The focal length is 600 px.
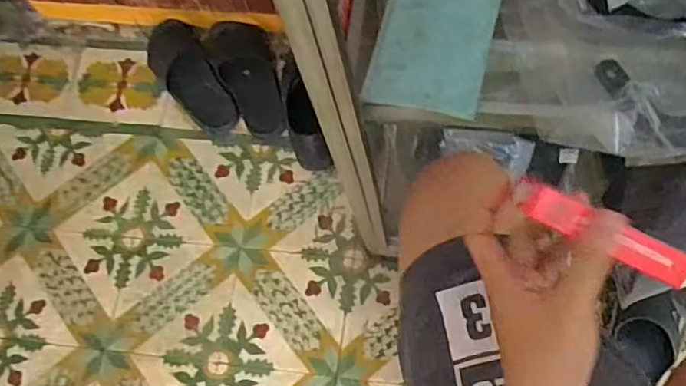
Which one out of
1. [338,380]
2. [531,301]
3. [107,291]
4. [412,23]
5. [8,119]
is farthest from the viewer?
[8,119]

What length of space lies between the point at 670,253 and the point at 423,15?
0.403 m

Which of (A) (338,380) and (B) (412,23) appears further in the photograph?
(A) (338,380)

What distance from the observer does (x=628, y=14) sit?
1.905 ft

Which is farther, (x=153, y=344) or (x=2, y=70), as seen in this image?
(x=2, y=70)

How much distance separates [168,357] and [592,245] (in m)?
0.837

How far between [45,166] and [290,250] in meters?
0.470

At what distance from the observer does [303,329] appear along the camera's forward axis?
0.989 meters

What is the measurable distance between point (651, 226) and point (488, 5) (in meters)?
0.466

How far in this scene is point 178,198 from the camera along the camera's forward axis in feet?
3.571

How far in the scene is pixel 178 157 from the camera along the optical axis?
111.7cm

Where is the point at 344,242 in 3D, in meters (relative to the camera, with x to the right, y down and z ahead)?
(0.005, 0.086, 1.030)

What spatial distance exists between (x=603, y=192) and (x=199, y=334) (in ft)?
2.292

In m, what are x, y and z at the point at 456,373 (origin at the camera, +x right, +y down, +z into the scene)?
(0.083, 0.133, 0.426)

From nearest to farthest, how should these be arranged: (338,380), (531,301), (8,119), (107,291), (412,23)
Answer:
(531,301)
(412,23)
(338,380)
(107,291)
(8,119)

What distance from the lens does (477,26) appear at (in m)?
0.632

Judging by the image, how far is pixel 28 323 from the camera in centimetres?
104.0

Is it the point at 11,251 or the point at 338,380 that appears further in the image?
the point at 11,251

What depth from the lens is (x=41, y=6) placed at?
120.0 cm

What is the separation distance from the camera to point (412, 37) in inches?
24.91

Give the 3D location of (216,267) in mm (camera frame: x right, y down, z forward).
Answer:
(-215, 130, 1043)

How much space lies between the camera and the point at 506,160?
888mm

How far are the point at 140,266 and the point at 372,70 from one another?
24.89 inches
